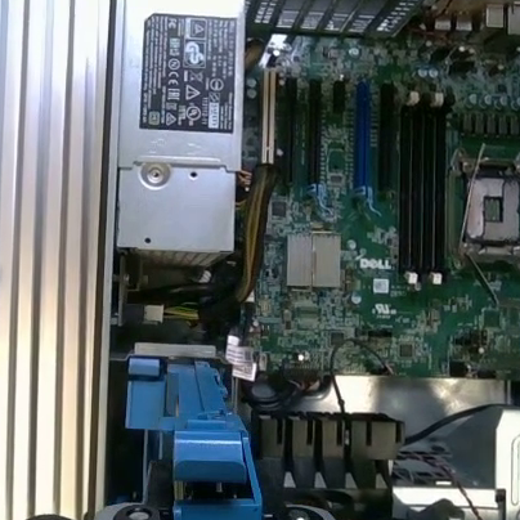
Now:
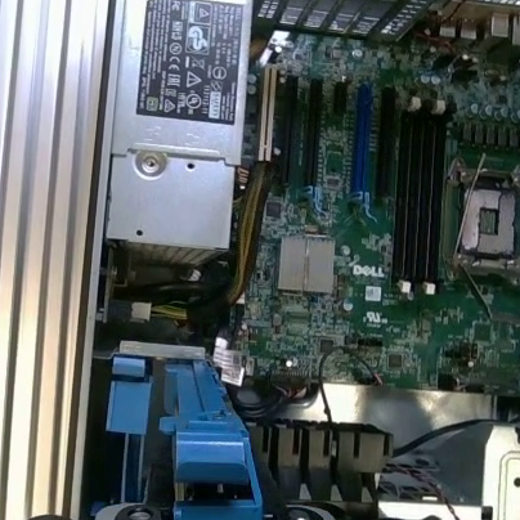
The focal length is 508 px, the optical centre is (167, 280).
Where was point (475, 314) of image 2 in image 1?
[484, 301]
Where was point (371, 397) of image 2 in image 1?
[384, 386]
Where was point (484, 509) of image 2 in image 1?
[498, 491]
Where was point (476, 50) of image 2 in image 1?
[473, 41]
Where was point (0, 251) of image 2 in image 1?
[18, 262]
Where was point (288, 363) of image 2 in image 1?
[301, 357]
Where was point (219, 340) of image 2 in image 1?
[231, 338]
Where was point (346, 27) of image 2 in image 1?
[342, 27]
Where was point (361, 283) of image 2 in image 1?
[368, 276]
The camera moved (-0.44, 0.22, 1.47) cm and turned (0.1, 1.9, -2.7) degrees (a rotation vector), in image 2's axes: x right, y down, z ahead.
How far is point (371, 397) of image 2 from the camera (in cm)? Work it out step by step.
Match in image 1: (384, 386)
Lens distortion: small
With the camera's turn undone = (384, 386) rotated by (-0.1, -1.9, 2.7) degrees = (359, 395)
Shift in x = 359 - 371 = -12 px
Pixels from centre = 359 - 167 = 192 px
Depth = (focal length * move right - pixels from centre * move ahead) / shift = (508 * (-0.44) - 192 * 1.47) / (-12) = (-223.52 - 282.24) / (-12) = -505.76 / (-12) = 42.1 cm
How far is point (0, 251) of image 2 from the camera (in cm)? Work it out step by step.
Match in image 1: (18, 262)
Lens distortion: small
With the camera's turn undone = (18, 262) rotated by (-0.1, -1.9, 2.7) degrees = (1, 255)
Shift in y = 255 - 251 = 4 px, too small to triangulate
Depth ~ 41.1 cm
